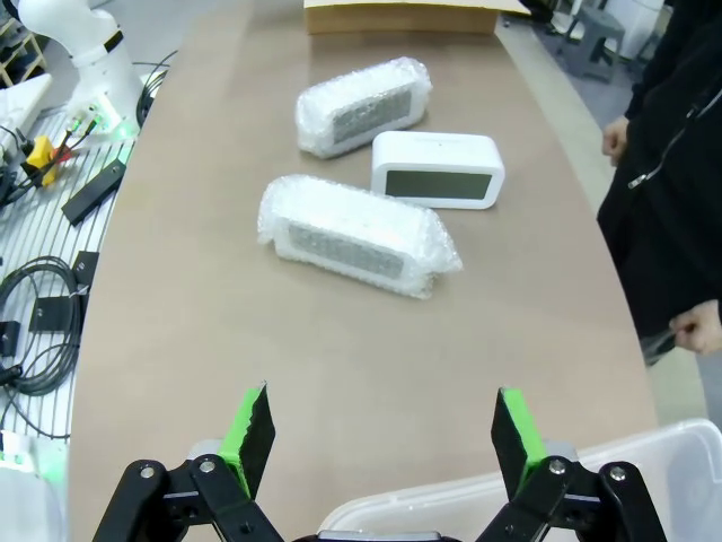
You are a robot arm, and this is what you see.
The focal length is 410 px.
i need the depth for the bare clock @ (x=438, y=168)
Approx. 387 mm.

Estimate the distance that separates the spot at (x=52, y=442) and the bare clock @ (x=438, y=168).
Approx. 622 mm.

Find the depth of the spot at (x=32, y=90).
Approx. 730 mm.

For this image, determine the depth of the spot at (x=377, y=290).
Approx. 395 mm.

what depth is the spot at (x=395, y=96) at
Approx. 440 mm.

